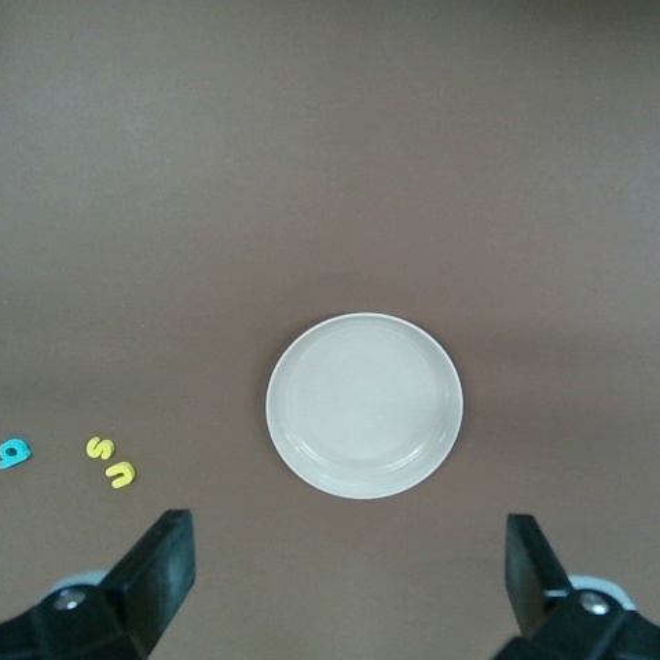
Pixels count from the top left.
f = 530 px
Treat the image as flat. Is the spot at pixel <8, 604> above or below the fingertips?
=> below
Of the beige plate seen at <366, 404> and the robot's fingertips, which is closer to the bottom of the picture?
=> the robot's fingertips
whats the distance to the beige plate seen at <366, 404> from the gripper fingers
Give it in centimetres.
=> 39.5
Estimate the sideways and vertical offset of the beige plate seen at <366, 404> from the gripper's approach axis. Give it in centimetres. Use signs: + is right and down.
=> -1.0, 6.2
